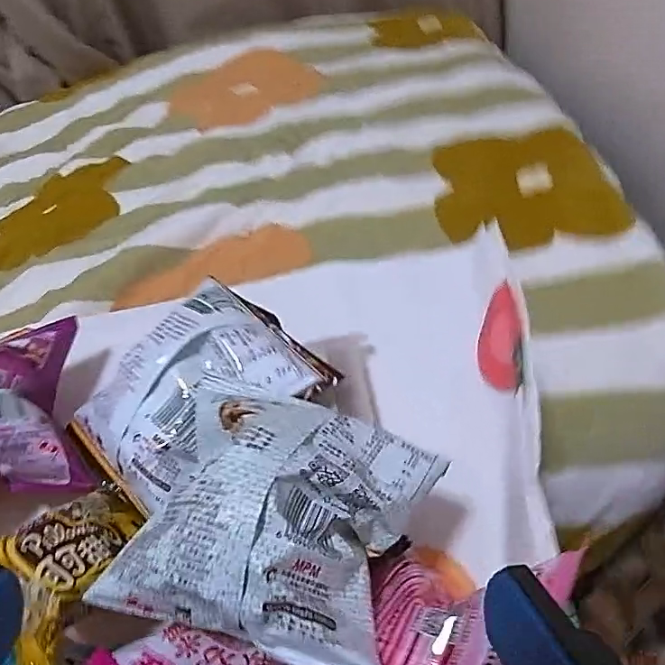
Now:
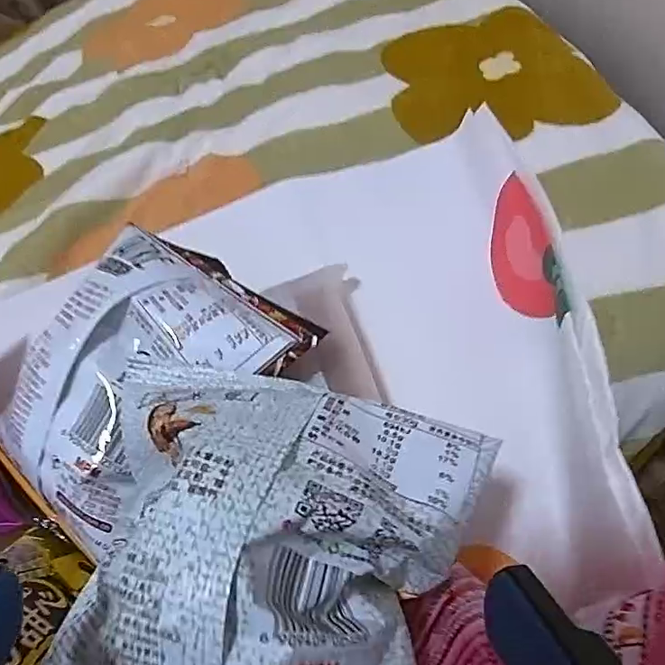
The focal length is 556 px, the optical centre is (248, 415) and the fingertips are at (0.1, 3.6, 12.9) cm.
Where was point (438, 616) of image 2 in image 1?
[393, 576]
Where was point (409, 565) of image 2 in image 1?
[374, 525]
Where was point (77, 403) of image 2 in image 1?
[161, 397]
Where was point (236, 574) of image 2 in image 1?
[269, 492]
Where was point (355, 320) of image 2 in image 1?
[367, 376]
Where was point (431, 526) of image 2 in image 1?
[391, 498]
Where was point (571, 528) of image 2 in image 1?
[505, 546]
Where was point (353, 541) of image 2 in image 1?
[340, 496]
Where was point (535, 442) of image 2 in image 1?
[486, 479]
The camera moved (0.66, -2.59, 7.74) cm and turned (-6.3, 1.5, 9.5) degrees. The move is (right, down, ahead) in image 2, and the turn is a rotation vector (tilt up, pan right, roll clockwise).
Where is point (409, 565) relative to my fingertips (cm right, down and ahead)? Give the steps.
Match in image 1: (374, 525)
Lens distortion: small
Without the rotation = (374, 525) rotated by (6.3, -1.5, -9.5) degrees = (368, 442)
Shift in y = 442 - 565 = -123 px
Pixels from centre = 442 - 415 = 27 px
Depth = (focal length · move down - pixels from centre · move ahead) / shift = (556 · (-2.59) - 27 · 7.74) / (-123) = (-1440.04 - 208.98) / (-123) = -1649.02 / (-123) = 13.4 cm
Right of the camera ≈ 4.1 cm
Down from the camera ≈ 3.8 cm
Offset = (right, down, depth) - fingertips = (4.1, 3.8, 13.4) - (0.1, 3.6, 12.9) = (4.0, 0.2, 0.5) cm
Would closing now pinch that exact spot? maybe
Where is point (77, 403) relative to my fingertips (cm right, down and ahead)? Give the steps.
Match in image 1: (161, 397)
Lens distortion: too large to triangulate
Depth ≈ 18.5 cm
Right of the camera ≈ -5.9 cm
Down from the camera ≈ -0.4 cm
Offset = (right, down, depth) - fingertips = (-5.9, -0.4, 18.5) - (0.1, 3.6, 12.9) = (-6.0, -4.0, 5.6) cm
Would closing now pinch that exact spot? no
